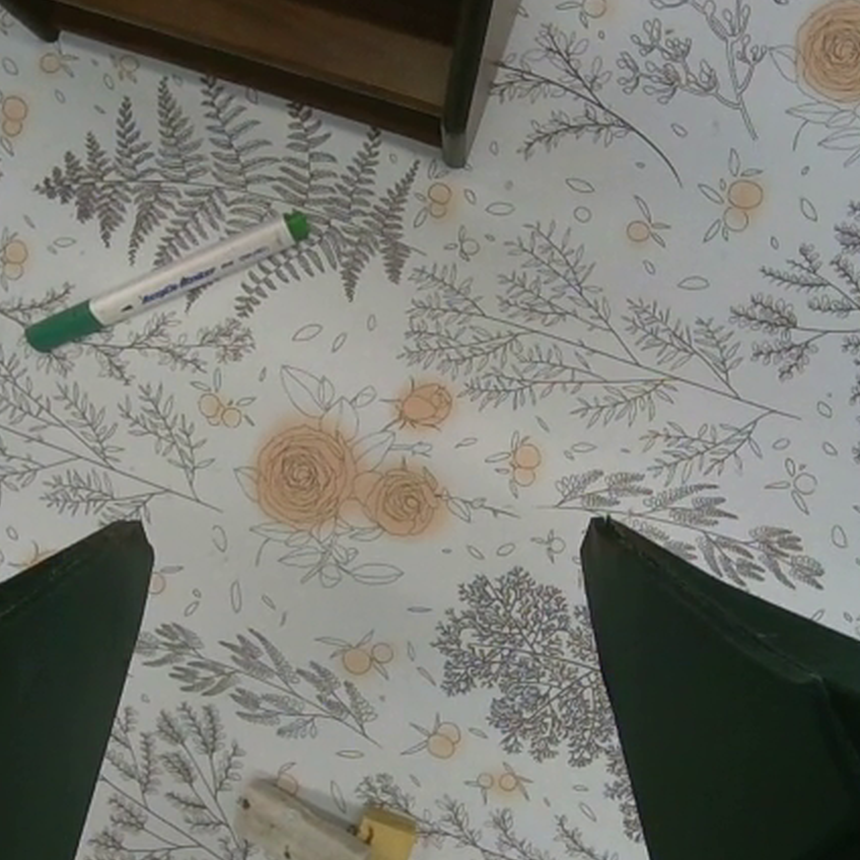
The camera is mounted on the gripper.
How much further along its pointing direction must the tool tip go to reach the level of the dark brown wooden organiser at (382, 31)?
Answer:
197 millimetres.
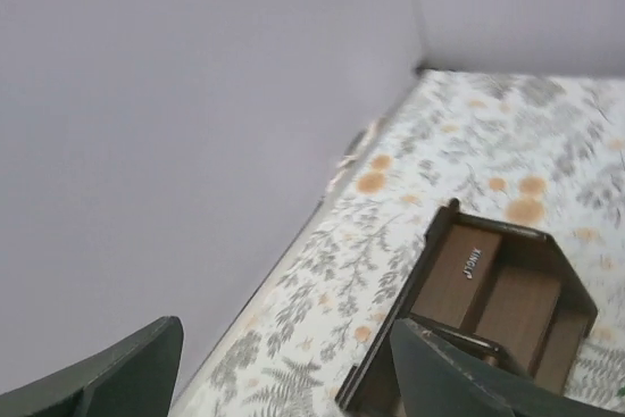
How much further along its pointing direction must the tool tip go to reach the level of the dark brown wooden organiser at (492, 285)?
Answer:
148 millimetres.
